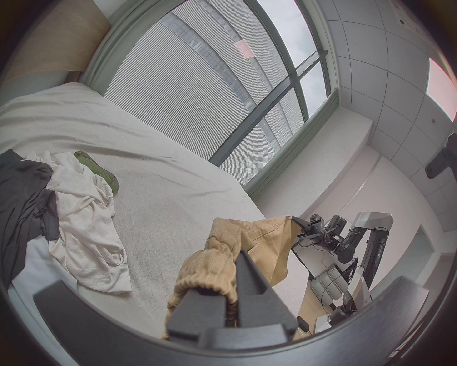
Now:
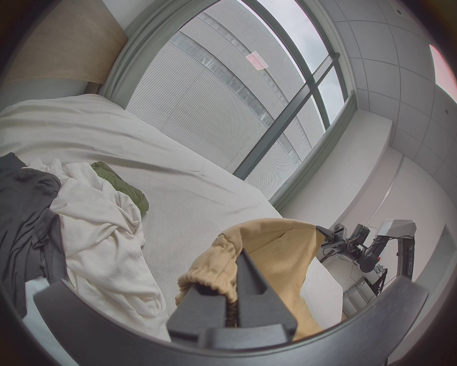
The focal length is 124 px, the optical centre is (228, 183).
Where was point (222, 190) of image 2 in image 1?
[191, 175]
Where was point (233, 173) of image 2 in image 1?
[209, 159]
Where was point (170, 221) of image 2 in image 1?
[137, 199]
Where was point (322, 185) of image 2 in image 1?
[296, 174]
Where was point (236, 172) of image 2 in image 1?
[212, 158]
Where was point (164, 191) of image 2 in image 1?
[134, 175]
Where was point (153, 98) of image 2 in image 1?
[131, 84]
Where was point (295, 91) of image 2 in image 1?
[278, 83]
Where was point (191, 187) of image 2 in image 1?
[159, 171]
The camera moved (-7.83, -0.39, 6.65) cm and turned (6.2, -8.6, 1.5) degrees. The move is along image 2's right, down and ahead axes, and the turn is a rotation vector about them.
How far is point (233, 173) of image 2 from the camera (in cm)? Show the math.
Same point in image 1: (209, 159)
Lens distortion: small
Without the rotation = (209, 159) rotated by (-6.2, 8.6, -1.5) degrees = (227, 173)
Disparity in x = 227 - 233 = -6 px, too small to triangulate
Estimated depth ≈ 157.2 cm
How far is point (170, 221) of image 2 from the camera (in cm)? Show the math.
Same point in image 1: (137, 199)
Lens distortion: too large to triangulate
Estimated depth ≈ 27.9 cm
